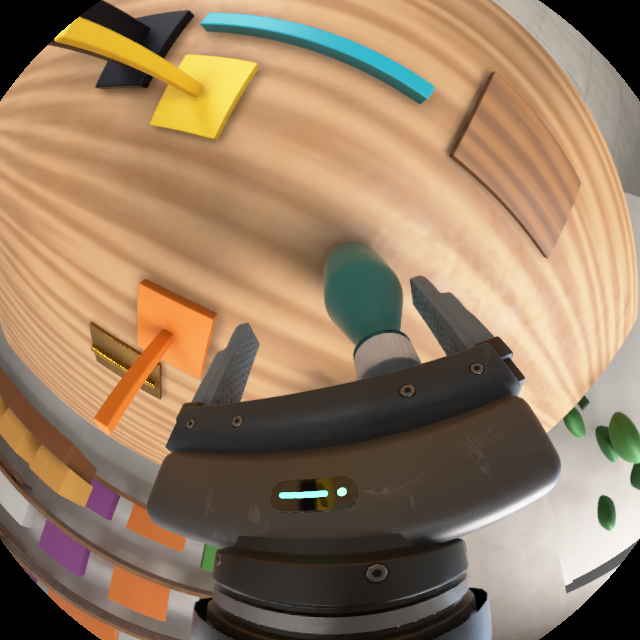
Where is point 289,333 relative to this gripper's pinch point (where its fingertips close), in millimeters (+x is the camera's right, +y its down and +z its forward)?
(-39, 19, 93)

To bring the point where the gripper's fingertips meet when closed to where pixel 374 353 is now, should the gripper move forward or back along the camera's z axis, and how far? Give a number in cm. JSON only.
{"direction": "back", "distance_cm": 6.5}

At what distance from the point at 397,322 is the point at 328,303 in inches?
1.89

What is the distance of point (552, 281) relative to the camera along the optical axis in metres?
0.202

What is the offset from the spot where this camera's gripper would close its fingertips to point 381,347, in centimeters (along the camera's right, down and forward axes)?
(1.7, 1.5, -6.5)

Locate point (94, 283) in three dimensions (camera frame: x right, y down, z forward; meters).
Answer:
(-0.307, -0.050, 0.210)

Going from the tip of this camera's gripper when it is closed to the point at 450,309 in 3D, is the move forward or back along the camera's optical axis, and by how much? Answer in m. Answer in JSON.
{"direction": "back", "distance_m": 0.055}

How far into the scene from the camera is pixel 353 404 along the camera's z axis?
58 millimetres

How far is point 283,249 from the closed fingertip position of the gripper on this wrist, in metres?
0.084

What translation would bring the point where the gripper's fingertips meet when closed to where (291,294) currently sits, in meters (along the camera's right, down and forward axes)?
(-0.034, -0.020, 0.070)

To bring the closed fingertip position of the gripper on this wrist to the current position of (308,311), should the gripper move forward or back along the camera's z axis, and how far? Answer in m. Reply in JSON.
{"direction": "forward", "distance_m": 0.079}

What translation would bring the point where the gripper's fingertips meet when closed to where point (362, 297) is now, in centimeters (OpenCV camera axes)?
(1.6, -0.7, -3.2)

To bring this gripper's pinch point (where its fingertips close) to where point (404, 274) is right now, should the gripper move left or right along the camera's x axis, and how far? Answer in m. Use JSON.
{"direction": "right", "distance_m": 0.074}

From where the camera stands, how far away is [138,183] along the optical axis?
0.156 metres

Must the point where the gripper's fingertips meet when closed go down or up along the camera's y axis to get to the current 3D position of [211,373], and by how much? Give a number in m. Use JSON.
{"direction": "down", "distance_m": 0.033}

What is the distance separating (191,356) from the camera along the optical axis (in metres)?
0.246

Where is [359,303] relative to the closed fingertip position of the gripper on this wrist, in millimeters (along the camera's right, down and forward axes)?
(14, -4, -34)

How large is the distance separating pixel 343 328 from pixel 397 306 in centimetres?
3.2

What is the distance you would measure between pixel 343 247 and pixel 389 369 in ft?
0.399

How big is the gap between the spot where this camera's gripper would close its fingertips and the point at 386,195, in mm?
114
